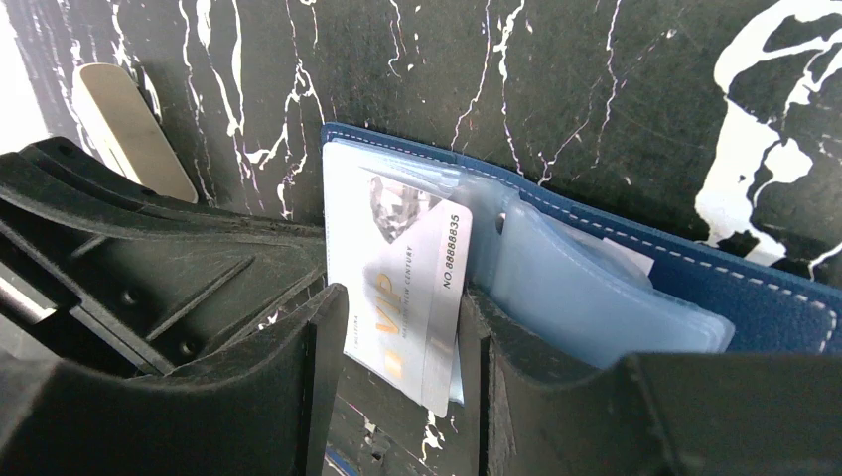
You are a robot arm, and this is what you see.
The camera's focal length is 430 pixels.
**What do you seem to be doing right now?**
I seem to be putting a card into a holder's clear pocket or taking it out.

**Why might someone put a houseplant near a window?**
To give it more sunlight.

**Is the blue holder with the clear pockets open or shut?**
The blue holder is lying open.

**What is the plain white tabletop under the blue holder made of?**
It's black with white veins, not plain white.

